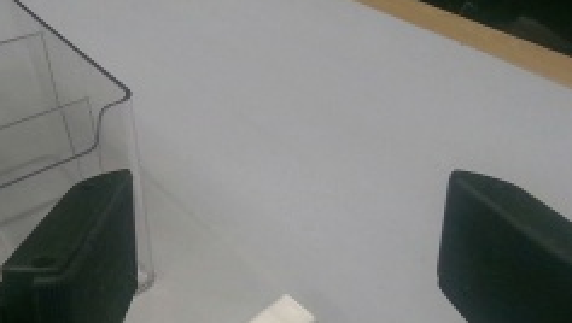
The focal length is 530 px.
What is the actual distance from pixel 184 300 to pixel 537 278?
18.7 centimetres

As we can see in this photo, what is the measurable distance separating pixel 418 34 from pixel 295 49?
0.115 m

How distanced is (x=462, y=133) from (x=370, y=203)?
10.1 cm

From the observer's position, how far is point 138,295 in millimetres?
235

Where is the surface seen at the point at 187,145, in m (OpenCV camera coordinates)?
(-0.063, -0.010, 0.329)

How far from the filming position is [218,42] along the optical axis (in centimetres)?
45.2

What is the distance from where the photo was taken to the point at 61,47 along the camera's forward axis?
0.701 feet

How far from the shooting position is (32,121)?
0.204 meters

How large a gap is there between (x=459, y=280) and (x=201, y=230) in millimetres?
195

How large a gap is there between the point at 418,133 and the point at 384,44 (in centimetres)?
13.4

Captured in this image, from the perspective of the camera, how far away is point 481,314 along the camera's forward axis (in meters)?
0.086

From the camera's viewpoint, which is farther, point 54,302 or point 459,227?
point 459,227

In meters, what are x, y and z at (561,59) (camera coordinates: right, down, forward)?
(0.245, -0.092, 0.500)

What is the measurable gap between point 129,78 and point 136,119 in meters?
0.058

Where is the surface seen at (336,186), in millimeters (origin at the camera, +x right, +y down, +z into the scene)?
(28, 15, 308)

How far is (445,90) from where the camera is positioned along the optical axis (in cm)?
40.5

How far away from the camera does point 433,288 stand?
0.255 m

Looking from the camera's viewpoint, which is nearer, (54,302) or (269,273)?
(54,302)

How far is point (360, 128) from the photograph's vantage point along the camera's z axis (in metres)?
0.358

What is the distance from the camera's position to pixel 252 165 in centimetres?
31.9

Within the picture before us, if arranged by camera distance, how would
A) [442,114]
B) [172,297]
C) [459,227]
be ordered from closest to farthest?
[459,227] < [172,297] < [442,114]

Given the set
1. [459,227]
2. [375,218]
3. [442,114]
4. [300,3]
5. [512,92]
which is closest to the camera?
[459,227]

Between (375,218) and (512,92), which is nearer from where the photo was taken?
(375,218)
